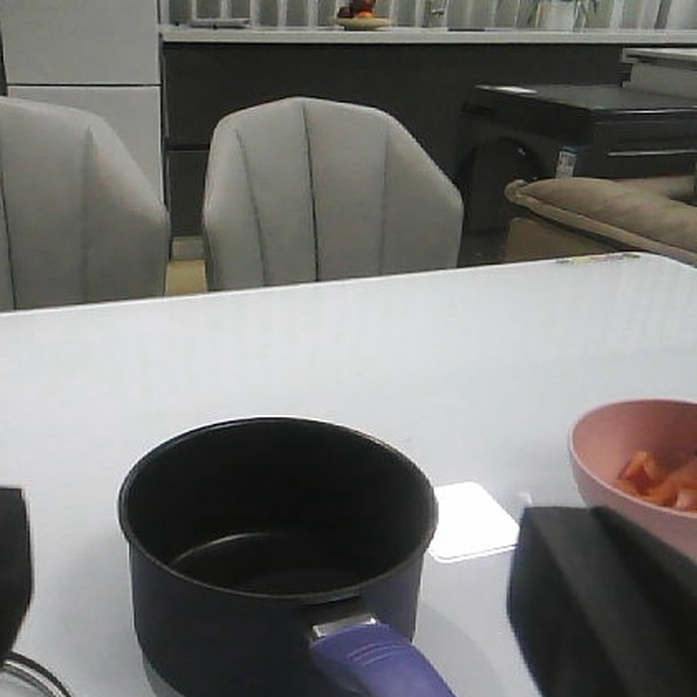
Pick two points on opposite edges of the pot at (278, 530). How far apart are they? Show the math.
True span ≈ 13.9 cm
Opposite edges: (156, 671), (416, 593)
Span in pixels = √((416 - 156)² + (671 - 593)²) = 271 px
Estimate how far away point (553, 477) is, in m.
0.622
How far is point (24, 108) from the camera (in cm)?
133.5
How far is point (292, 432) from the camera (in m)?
0.503
